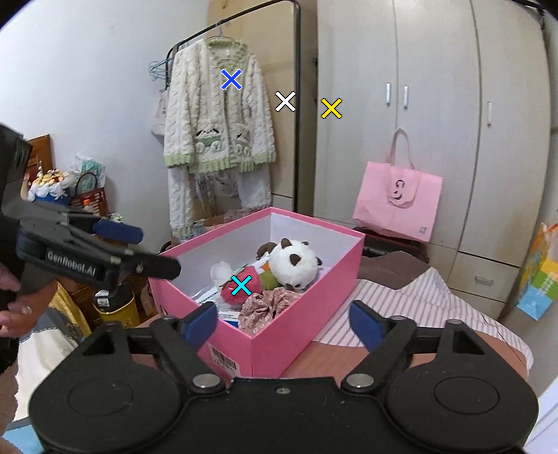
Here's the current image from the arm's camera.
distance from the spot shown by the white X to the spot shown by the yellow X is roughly twelve inches
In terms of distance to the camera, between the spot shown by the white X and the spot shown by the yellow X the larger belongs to the spot shown by the white X.
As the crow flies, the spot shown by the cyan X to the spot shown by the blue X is forty-two inches.
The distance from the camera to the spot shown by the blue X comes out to thirty-nine inches.
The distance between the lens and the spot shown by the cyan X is fourteen inches.
